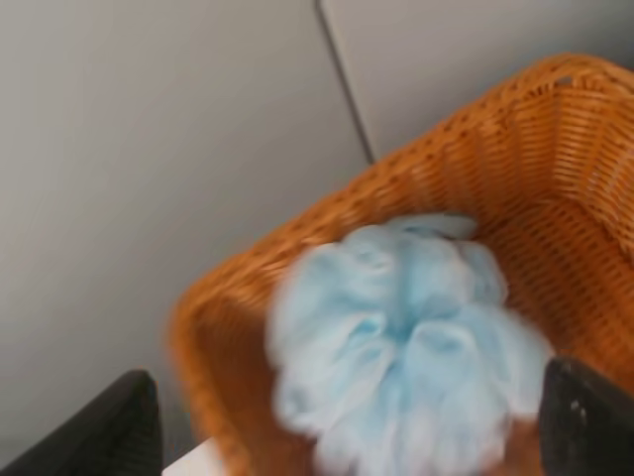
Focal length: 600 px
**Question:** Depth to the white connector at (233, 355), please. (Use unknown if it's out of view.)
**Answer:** unknown

